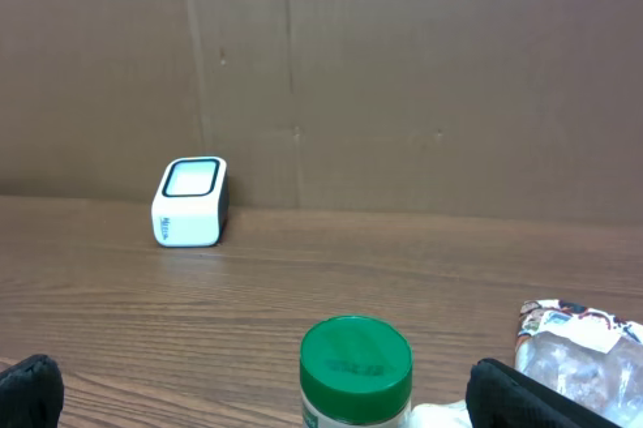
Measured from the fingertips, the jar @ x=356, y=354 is 16 centimetres away.
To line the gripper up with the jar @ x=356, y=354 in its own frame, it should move 5 centimetres to the right and 10 centimetres down.
